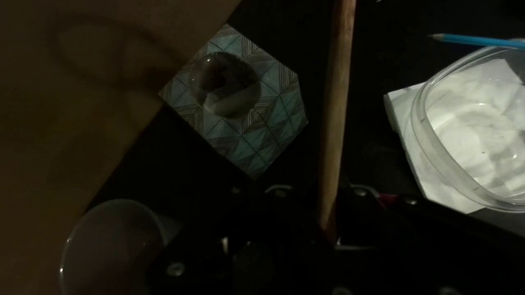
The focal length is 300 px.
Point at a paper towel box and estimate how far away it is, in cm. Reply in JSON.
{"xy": [250, 138], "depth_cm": 31.7}
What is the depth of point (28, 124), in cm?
33.4
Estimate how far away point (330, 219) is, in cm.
12.7
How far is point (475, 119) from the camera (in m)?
0.37
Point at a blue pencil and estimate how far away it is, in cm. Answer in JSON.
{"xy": [451, 38], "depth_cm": 31.2}
